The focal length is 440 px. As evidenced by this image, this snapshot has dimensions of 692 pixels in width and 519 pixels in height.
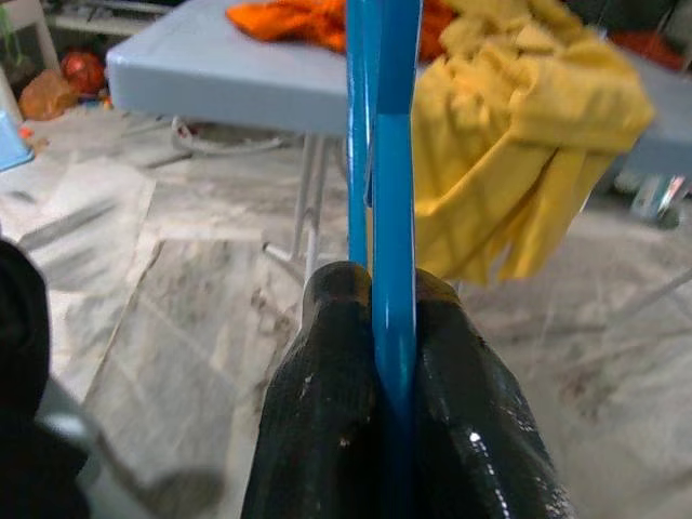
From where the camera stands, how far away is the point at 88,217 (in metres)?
1.226

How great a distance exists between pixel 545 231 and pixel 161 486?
75.1cm

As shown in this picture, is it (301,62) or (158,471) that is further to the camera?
(158,471)

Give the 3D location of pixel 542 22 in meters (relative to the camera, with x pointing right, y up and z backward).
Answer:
(0.223, 0.275, -0.506)

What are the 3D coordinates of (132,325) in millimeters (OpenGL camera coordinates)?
(-482, -148, -975)

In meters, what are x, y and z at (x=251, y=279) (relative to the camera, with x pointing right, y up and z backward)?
(-0.252, -0.052, -1.136)

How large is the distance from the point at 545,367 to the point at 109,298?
105.1cm

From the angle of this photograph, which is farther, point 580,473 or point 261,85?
point 580,473

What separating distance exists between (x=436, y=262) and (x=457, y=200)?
6.8 centimetres

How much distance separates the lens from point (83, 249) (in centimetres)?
113.3

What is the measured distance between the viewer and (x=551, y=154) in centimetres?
37.4

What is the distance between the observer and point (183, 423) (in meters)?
0.840

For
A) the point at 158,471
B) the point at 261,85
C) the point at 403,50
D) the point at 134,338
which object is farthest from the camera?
the point at 134,338

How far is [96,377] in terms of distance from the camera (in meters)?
0.880

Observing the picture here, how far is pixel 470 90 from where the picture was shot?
375mm

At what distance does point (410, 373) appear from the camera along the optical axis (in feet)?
0.207

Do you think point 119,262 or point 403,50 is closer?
point 403,50

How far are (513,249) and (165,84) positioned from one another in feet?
1.095

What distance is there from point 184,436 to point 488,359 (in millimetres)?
888

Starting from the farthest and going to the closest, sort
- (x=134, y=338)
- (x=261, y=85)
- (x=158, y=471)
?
(x=134, y=338) → (x=158, y=471) → (x=261, y=85)

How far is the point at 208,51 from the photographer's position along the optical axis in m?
0.390

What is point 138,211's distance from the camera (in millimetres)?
1275

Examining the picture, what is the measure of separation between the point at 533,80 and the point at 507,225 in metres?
0.126
